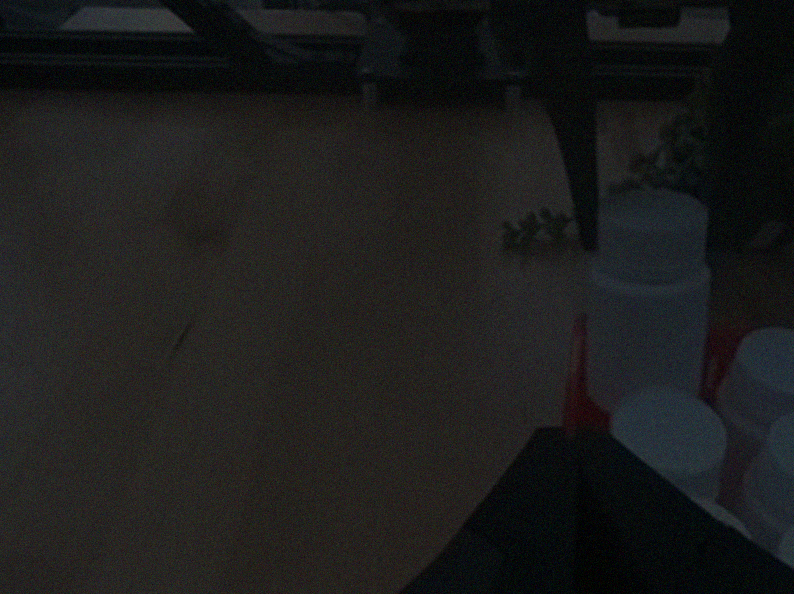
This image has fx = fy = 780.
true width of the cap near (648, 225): 3.3 cm
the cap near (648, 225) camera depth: 24.4 cm
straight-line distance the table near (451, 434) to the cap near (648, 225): 13.6 cm
